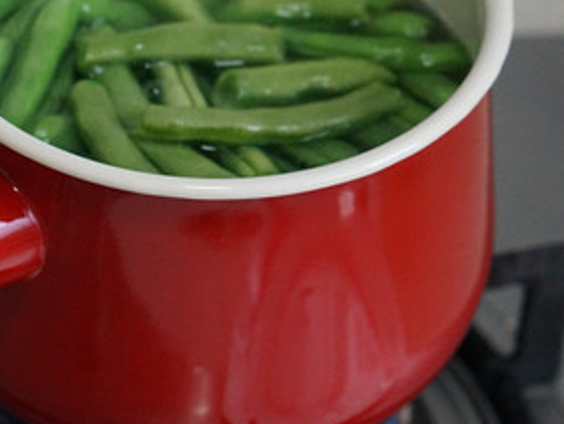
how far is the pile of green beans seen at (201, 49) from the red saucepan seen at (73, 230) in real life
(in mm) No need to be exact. 90 millimeters.
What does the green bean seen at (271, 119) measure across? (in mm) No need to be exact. 9 millimeters.
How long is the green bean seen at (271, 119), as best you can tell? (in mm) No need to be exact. 69 millimeters.
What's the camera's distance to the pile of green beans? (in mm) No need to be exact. 656 millimeters.
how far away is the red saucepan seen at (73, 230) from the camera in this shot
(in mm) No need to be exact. 591 millimeters.
